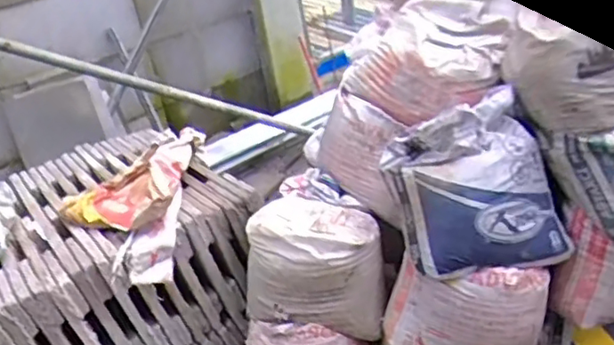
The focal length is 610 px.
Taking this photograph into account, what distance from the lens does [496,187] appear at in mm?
1295

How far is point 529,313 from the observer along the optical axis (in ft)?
4.367

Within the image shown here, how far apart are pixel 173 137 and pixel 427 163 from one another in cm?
79.8

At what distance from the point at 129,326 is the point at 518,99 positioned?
41.45 inches

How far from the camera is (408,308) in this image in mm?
1379

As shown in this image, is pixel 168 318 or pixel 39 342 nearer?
pixel 39 342

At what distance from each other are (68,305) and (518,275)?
3.231ft

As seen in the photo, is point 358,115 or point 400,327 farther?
point 358,115

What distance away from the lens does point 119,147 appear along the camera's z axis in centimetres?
197.2

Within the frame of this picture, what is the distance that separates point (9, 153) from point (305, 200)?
62.17 inches

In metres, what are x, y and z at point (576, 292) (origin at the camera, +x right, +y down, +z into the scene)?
(0.606, 0.271, 1.380)

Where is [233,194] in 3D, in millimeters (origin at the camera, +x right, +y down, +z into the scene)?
(-185, 55, 1547)

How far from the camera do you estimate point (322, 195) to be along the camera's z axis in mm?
1595

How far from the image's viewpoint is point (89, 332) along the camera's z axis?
1418mm

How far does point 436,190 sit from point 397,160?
14.4cm

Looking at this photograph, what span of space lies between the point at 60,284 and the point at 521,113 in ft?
3.588

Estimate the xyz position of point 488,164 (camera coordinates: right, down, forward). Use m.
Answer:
(0.394, -0.018, 1.326)

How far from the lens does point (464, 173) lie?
1.309 metres

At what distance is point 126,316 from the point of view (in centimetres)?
146.2

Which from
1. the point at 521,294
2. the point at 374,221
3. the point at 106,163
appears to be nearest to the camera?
the point at 521,294

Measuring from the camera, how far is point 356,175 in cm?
154.6

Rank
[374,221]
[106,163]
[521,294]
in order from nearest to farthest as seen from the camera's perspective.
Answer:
1. [521,294]
2. [374,221]
3. [106,163]

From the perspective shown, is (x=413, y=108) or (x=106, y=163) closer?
(x=413, y=108)
